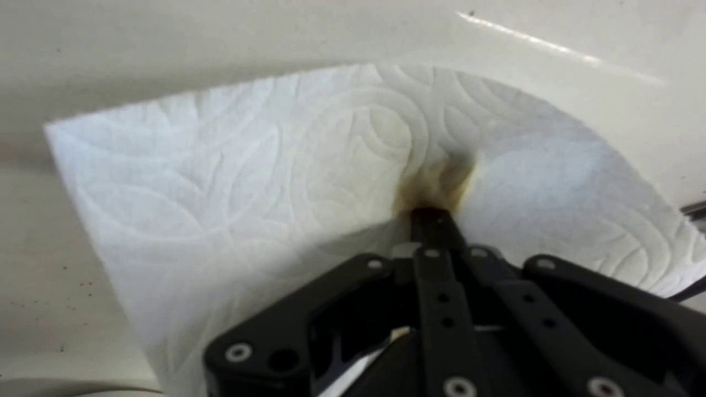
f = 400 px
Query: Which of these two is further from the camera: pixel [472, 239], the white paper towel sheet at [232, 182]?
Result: Pixel [472, 239].
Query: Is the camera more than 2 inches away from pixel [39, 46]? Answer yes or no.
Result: Yes.
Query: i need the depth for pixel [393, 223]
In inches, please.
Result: About 6.2 inches.
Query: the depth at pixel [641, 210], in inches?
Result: About 5.9 inches.
